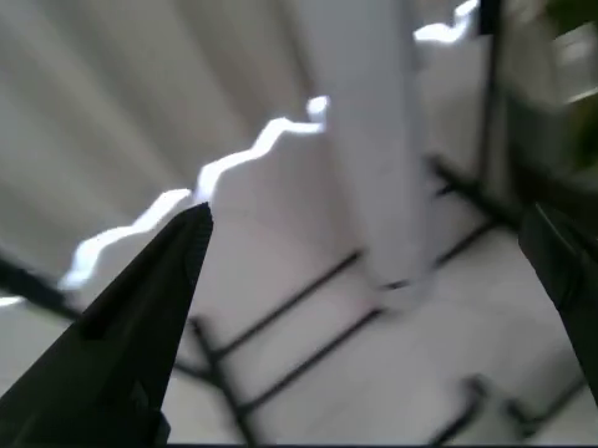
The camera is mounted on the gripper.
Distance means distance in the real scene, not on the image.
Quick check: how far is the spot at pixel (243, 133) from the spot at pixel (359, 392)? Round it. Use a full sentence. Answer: Going straight from the spot at pixel (243, 133) to the spot at pixel (359, 392) covers 83 centimeters.
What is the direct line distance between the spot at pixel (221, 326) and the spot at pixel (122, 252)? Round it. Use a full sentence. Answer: The segment joining the spot at pixel (221, 326) and the spot at pixel (122, 252) has a length of 43 centimeters.
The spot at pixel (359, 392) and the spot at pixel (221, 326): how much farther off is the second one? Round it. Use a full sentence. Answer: The camera's distance to the spot at pixel (221, 326) is greater than its distance to the spot at pixel (359, 392) by 17 centimeters.
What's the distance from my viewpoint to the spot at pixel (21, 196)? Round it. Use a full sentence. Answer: Along the camera's viewing axis, the spot at pixel (21, 196) is 106 centimeters out.
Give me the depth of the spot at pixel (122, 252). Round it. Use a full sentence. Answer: The spot at pixel (122, 252) has a depth from the camera of 121 centimeters.
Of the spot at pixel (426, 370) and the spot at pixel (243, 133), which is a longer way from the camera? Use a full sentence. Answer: In terms of distance to the camera, between the spot at pixel (426, 370) and the spot at pixel (243, 133) the larger belongs to the spot at pixel (243, 133).
